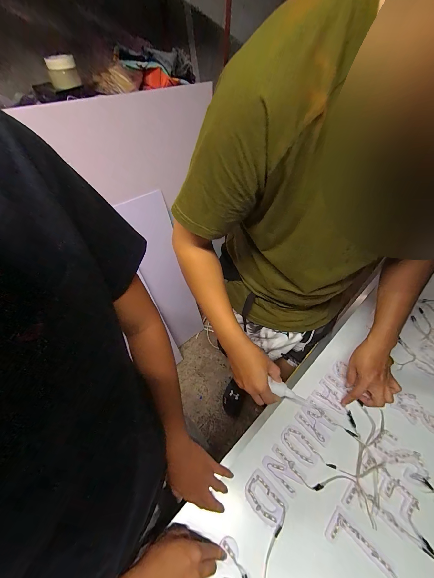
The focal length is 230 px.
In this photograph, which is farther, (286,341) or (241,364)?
(286,341)

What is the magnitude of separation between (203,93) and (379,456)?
4.252ft

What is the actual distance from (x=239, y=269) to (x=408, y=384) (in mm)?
540

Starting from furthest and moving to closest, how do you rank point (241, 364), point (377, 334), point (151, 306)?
point (377, 334) > point (241, 364) > point (151, 306)

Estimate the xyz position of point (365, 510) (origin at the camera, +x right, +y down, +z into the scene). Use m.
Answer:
(0.287, 0.430, 0.444)

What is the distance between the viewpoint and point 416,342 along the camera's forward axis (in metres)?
0.675

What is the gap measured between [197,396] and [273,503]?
2.953 feet

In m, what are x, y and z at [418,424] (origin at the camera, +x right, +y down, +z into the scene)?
(0.479, 0.322, 0.544)

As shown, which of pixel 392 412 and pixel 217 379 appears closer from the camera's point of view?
pixel 392 412

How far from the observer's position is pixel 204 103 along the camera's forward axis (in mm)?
927

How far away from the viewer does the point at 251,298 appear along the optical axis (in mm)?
601

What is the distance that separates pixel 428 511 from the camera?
445 millimetres

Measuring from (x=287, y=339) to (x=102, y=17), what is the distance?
1669mm

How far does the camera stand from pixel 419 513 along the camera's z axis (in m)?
0.443

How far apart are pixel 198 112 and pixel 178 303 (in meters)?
0.922

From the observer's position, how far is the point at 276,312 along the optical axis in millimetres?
600

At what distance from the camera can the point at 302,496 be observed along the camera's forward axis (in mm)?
456

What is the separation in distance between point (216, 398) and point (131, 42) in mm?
1873

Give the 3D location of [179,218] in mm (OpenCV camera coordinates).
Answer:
(-59, -111, 359)

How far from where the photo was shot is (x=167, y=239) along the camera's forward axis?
117.8cm

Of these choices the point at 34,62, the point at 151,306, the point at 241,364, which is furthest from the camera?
the point at 34,62

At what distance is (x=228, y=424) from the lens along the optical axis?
3.890 feet
